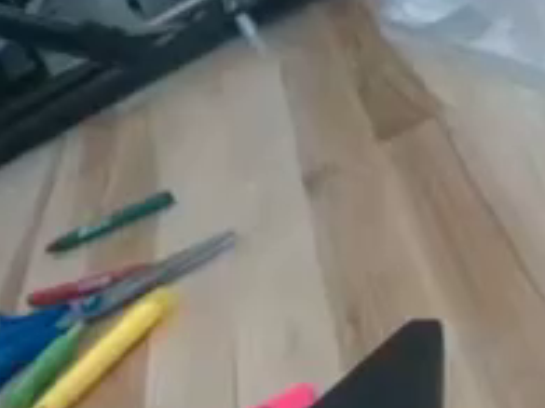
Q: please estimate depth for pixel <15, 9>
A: 0.727m
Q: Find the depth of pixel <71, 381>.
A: 0.420m
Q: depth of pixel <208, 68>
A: 0.698m
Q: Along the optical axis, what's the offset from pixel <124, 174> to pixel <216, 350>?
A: -0.218m
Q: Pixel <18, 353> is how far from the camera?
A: 0.474m
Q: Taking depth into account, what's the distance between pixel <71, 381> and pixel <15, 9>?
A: 0.393m
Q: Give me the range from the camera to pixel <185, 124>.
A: 0.630m
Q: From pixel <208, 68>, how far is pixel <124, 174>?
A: 0.128m
